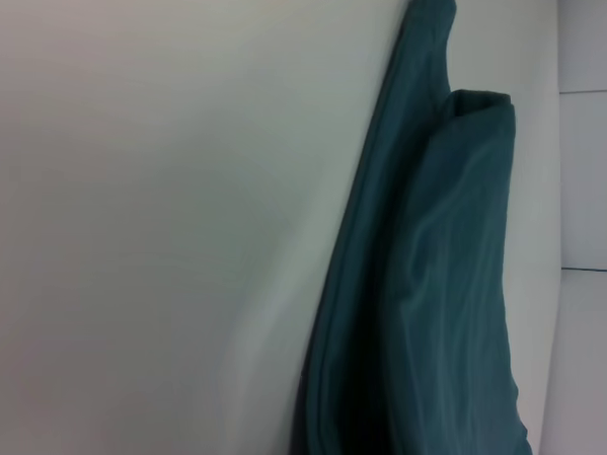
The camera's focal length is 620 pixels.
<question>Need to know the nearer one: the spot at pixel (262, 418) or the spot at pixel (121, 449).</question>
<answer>The spot at pixel (121, 449) is the nearer one.</answer>
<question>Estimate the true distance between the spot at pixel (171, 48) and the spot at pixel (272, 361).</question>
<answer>It's about 8.1cm.</answer>
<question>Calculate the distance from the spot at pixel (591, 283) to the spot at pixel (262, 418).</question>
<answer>Approximately 109.8cm.</answer>
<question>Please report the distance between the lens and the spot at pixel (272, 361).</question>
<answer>15.7cm from the camera.</answer>
